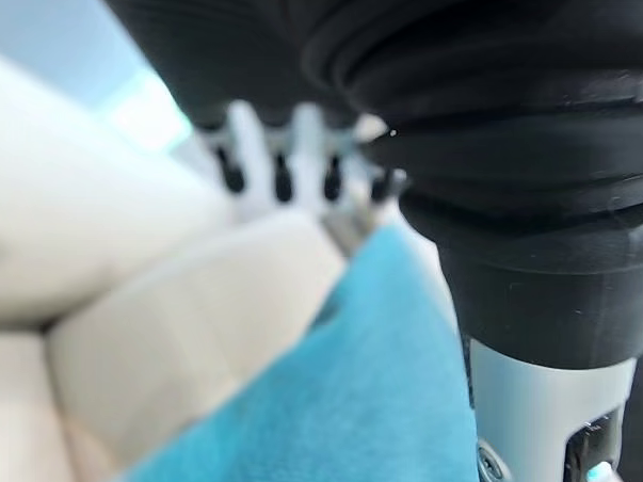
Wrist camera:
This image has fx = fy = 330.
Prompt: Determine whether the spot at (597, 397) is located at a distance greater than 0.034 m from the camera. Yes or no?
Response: Yes

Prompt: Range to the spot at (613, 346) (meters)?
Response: 0.071 m

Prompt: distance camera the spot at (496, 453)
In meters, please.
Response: 0.093 m

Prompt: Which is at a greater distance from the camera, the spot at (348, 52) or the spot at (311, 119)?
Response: The spot at (311, 119)

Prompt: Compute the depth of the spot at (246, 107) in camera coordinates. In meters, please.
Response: 0.089 m

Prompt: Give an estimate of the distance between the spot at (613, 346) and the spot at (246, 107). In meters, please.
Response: 0.103 m

